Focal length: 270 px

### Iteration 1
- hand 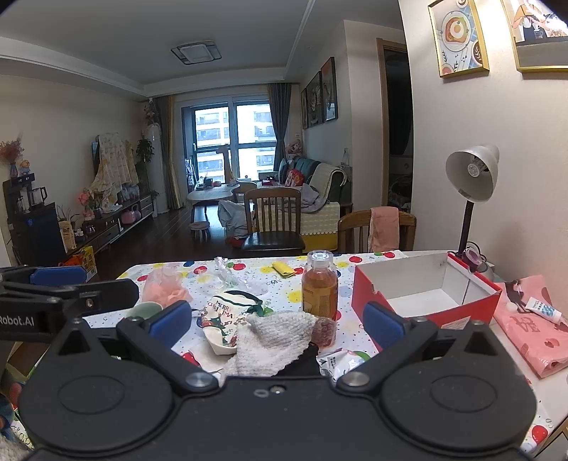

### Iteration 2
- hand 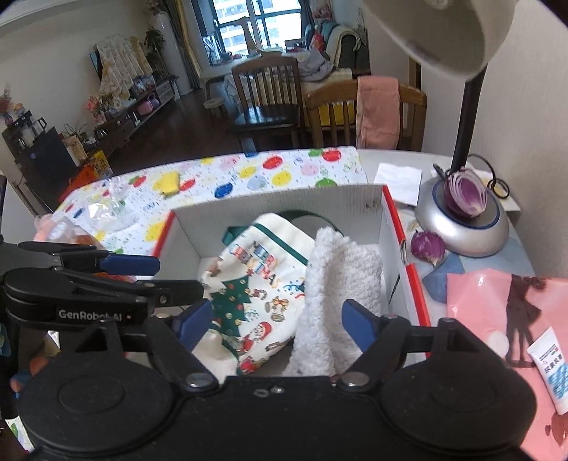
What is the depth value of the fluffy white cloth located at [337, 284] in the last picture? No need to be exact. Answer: 9 inches
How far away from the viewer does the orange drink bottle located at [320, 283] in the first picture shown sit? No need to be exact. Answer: 17 inches
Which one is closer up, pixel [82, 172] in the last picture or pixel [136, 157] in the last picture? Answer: pixel [82, 172] in the last picture
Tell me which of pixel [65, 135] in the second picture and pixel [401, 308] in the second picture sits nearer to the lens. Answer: pixel [401, 308] in the second picture
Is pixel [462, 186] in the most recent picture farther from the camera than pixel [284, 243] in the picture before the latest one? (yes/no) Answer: no
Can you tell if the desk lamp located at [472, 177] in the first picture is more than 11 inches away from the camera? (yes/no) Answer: yes
